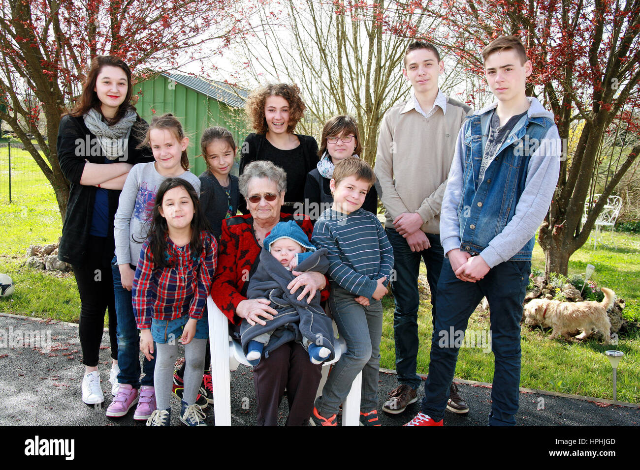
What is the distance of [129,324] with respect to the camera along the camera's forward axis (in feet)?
9.24

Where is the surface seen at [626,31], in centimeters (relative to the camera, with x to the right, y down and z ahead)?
(293, -195, 435)

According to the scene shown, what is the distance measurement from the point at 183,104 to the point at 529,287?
24.2ft

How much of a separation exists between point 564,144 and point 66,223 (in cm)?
459

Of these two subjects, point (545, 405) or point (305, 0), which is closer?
point (545, 405)

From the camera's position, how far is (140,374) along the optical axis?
305 cm

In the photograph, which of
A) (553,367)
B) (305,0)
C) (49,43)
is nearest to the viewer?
(553,367)

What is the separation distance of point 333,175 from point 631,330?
12.7 feet

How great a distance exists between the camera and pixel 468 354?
3.95 m

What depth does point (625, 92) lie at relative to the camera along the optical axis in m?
4.57

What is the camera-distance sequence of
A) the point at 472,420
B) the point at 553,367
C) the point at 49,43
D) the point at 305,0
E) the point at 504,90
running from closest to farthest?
the point at 504,90 < the point at 472,420 < the point at 553,367 < the point at 49,43 < the point at 305,0

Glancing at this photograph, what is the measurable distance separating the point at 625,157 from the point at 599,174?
5.58 ft

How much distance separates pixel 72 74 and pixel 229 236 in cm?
324

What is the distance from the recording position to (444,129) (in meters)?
2.90

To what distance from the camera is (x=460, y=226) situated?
253 centimetres

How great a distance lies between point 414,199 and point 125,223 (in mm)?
1774

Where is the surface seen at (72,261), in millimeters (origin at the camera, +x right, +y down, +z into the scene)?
(-1519, 165, 2797)

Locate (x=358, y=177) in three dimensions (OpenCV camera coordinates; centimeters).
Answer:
(22, -32, 257)

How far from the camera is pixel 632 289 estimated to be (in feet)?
21.9

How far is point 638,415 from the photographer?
9.93ft

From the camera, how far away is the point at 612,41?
440 centimetres

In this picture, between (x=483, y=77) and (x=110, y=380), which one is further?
(x=483, y=77)
